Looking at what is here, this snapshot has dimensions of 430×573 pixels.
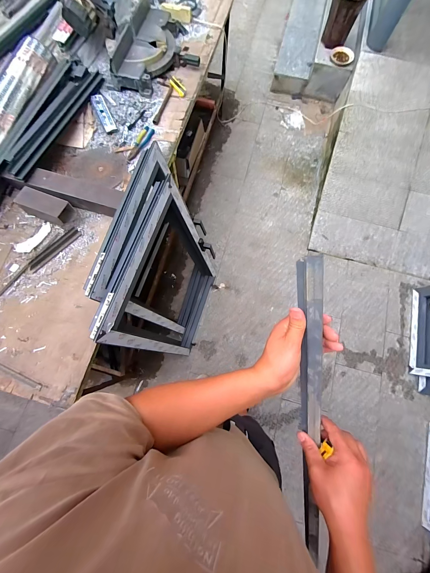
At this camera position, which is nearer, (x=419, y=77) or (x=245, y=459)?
(x=245, y=459)

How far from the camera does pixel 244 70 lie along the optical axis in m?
2.09

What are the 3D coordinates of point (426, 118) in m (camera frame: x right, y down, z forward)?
(1.488, -1.186, 1.651)

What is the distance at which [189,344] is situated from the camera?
4.854 feet

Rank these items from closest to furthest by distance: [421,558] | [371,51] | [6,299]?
[6,299]
[421,558]
[371,51]

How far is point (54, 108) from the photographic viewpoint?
1.06 metres

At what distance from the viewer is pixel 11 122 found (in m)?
1.00

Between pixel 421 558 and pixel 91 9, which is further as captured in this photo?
pixel 421 558

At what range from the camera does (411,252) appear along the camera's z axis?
165.1cm

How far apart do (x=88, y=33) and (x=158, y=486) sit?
172.1 cm

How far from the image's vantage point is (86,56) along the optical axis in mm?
1145

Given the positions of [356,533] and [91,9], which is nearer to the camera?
[356,533]

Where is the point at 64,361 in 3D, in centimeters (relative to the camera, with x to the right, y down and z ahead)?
(-51.9, 25.9, 81.1)

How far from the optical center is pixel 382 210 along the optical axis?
1648 millimetres

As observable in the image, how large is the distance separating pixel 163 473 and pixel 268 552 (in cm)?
13.7

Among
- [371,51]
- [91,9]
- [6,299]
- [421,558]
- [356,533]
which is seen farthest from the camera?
[371,51]

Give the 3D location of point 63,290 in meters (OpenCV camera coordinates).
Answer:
(-0.558, 0.013, 0.866)

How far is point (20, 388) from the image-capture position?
0.80 m

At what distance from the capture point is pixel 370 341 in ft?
4.95

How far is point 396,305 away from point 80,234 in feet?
6.20

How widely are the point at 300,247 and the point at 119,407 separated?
1.60 metres

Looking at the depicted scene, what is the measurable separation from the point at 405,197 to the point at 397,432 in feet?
5.04

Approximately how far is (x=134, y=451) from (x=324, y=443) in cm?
35.9
